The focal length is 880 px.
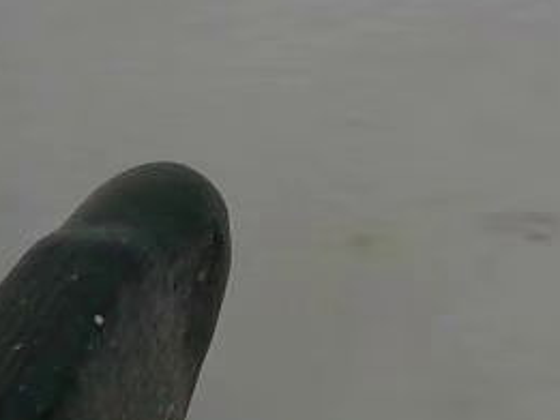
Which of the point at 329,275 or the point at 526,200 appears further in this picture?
the point at 329,275

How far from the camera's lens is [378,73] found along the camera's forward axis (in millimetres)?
355

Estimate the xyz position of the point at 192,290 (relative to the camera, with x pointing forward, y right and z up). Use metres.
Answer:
(0.094, -0.009, -0.008)

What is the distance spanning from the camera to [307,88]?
1.222ft

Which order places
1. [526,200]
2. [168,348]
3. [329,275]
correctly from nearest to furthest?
1. [168,348]
2. [526,200]
3. [329,275]

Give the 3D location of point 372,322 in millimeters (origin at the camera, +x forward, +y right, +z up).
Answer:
(422, 44, -54)

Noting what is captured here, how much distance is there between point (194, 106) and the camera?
40.0 centimetres

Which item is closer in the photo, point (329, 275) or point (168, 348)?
point (168, 348)

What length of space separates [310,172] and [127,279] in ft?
1.043

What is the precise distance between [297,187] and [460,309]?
9.3cm

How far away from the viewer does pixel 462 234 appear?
377 mm

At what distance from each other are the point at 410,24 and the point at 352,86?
39mm

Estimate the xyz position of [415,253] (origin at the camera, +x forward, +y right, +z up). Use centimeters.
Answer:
(39.3, 6.1, -2.0)

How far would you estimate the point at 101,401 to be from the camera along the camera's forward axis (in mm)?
72

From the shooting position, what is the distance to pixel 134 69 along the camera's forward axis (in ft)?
1.323

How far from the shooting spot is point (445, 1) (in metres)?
0.328

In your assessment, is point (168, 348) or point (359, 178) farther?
point (359, 178)

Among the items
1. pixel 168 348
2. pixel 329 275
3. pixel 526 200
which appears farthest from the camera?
pixel 329 275

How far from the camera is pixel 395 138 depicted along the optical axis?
366 mm

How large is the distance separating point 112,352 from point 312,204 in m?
0.330

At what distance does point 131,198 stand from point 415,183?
290mm

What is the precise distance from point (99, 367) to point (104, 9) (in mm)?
343

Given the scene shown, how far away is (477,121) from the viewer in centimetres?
34.8
